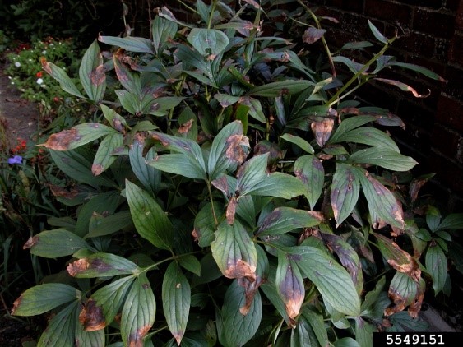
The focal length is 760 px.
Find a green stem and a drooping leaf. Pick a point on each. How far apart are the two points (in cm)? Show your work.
Green stem: pixel (359, 73), depth ~ 125.9 cm
Drooping leaf: pixel (77, 136), depth ~ 114.5 cm
Offset in the image plane ~ 45.9 cm
Depth offset = 125.9 - 114.5 = 11.4 cm
Straight-line distance = sqrt(offset in the image plane**2 + depth offset**2) = sqrt(45.9**2 + 11.4**2) = 47.3 cm
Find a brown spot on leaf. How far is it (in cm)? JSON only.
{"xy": [62, 140], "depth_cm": 113.2}
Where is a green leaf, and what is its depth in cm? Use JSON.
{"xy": [176, 300], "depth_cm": 106.4}
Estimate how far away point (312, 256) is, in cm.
106.6
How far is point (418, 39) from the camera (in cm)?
153.8
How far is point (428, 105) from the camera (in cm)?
154.8
